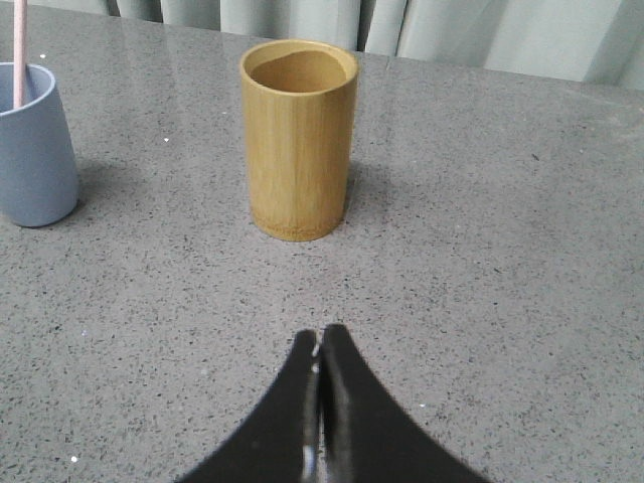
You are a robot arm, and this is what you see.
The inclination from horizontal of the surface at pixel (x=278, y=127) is 89 deg.
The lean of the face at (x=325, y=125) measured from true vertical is 2 deg.
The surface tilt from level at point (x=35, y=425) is 0 deg.
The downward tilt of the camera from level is 45 deg.
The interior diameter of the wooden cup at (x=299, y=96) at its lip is 8 cm.
